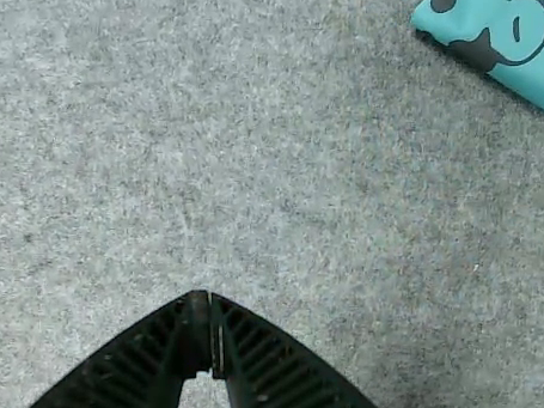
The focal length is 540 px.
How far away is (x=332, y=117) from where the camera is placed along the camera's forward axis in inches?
9.68

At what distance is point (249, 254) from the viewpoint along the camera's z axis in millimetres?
248

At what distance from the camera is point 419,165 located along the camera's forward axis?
252 millimetres

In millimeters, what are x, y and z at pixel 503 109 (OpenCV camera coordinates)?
(103, -42, 253)

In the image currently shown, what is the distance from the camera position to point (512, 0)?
235 mm

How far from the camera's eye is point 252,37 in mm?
240

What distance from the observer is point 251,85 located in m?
0.24

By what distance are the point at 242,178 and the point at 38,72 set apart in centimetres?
10.0

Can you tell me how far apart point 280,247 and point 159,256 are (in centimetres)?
5.6

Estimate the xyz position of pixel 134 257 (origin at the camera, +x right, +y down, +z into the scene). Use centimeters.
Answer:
(-6.3, 2.5, 24.4)

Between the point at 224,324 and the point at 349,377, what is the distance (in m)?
0.16

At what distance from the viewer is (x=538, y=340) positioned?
266mm

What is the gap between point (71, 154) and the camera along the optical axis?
0.24 meters

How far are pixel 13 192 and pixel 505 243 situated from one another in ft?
0.74

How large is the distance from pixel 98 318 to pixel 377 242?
0.13 m

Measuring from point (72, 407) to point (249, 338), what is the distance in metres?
0.04

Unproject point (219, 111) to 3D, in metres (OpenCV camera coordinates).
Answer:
(-0.023, -0.041, 0.241)

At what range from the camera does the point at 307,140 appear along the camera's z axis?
0.807ft
